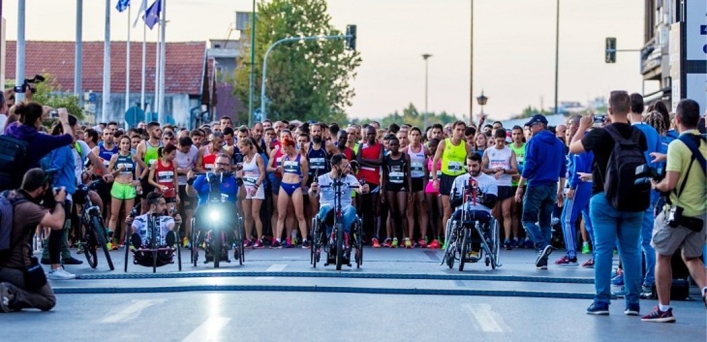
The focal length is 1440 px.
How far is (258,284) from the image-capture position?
53.2 ft

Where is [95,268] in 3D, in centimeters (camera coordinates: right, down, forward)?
(-346, 130, 1927)

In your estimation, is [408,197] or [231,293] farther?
[408,197]

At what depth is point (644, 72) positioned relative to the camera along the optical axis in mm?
56562

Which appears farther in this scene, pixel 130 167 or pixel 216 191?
pixel 130 167

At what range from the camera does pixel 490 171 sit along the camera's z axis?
2414cm

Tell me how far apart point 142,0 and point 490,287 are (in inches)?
1561

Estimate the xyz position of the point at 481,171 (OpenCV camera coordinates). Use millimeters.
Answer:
(1946, 5, 21797)

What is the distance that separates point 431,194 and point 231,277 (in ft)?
26.2

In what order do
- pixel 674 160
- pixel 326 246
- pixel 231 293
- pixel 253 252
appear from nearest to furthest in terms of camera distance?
pixel 674 160 → pixel 231 293 → pixel 326 246 → pixel 253 252

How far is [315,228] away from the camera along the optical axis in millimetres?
19109

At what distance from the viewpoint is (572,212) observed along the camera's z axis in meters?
19.5

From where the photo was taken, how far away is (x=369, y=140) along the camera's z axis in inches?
970

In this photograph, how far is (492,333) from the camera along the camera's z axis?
39.4ft

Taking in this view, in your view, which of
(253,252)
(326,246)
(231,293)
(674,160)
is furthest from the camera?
(253,252)

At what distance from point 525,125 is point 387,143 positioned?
2759mm

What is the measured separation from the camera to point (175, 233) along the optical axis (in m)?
18.9

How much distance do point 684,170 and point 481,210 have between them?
6267 mm

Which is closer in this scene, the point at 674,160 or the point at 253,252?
the point at 674,160

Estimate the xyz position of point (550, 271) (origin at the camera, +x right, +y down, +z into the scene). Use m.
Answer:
(2.61, 1.34, 19.03)

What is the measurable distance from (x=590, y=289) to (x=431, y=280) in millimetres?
2045

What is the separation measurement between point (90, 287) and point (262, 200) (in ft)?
30.7

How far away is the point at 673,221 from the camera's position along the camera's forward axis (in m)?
12.9
